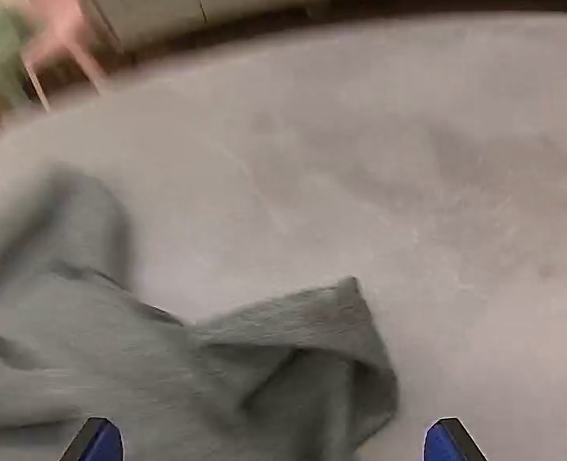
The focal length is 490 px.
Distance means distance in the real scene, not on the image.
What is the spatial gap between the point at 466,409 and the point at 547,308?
8.1 cm

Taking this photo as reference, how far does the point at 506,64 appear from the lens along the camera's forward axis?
0.411 meters

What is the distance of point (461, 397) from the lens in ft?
0.806

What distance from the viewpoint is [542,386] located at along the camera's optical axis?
9.18 inches

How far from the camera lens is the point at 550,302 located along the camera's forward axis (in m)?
0.262

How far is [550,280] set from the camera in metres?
0.271

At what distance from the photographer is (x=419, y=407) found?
9.85 inches

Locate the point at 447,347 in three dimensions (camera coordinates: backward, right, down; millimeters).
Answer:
(-267, 96, 66)

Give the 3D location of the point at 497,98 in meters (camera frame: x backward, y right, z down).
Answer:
(-0.386, 0.185, -0.119)

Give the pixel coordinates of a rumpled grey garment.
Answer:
[146,384]

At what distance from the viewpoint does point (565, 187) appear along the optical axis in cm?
31.0

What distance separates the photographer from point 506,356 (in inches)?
9.90
